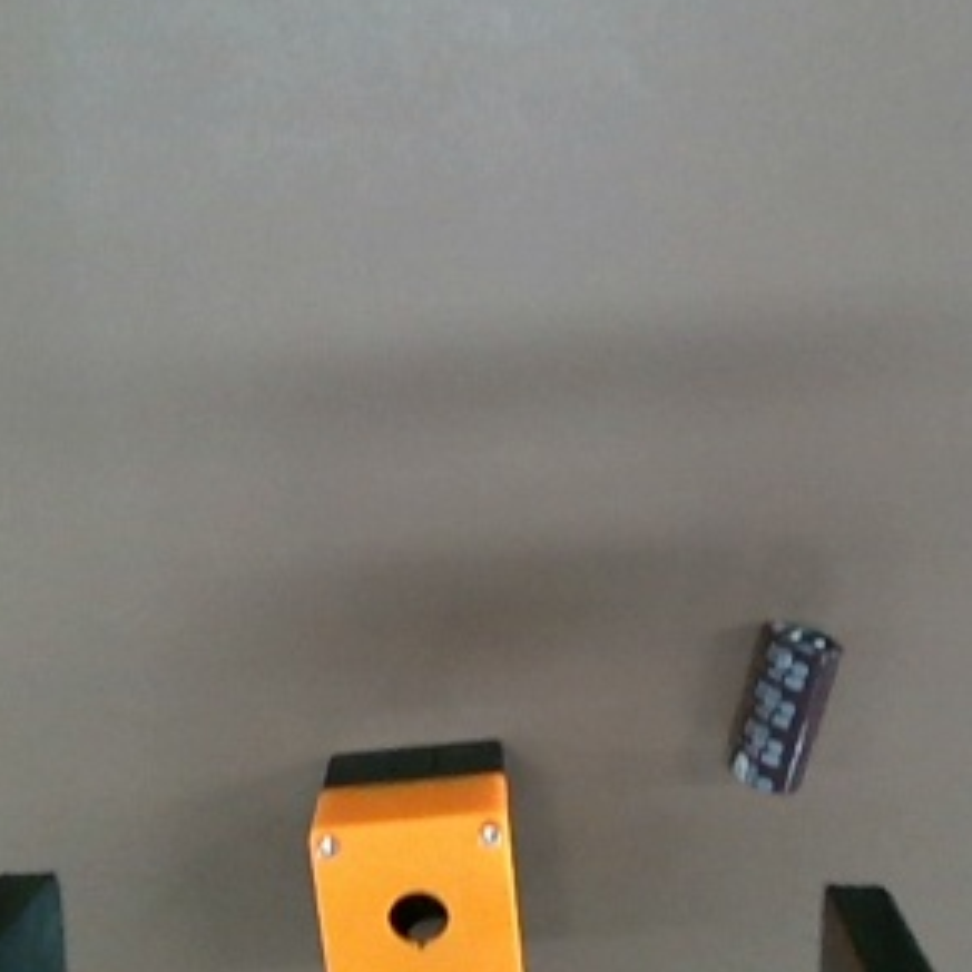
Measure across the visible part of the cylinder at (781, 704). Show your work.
Real span ≈ 6.8 cm
Edges: (755, 789), (806, 627)
Span in the image = √((806 − 755)² + (789 − 627)²) = 170 px
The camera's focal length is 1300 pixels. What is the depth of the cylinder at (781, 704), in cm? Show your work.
Distance = focal length × real span / span in the image = 1300 × 6.8 / 170 = 52.0 cm
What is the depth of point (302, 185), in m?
0.471
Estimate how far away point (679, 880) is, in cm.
54.4
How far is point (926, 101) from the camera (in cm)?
47.6
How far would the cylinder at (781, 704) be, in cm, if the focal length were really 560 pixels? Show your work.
Distance = focal length × real span / span in the image = 560 × 6.8 / 170 = 22.4 cm
